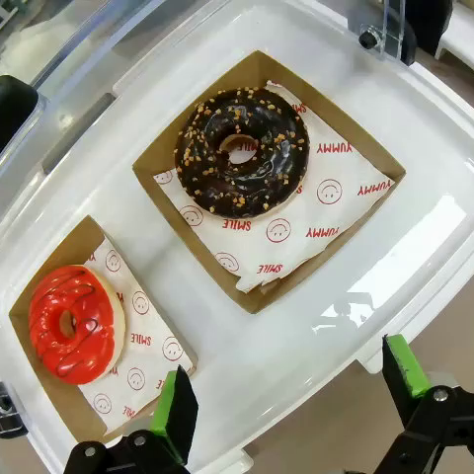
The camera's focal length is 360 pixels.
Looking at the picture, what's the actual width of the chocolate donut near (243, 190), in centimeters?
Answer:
8.9 cm
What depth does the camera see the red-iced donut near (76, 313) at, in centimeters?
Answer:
24.0 cm
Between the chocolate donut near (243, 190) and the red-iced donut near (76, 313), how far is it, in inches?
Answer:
5.9 in
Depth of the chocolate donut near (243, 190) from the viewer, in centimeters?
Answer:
22.5 cm
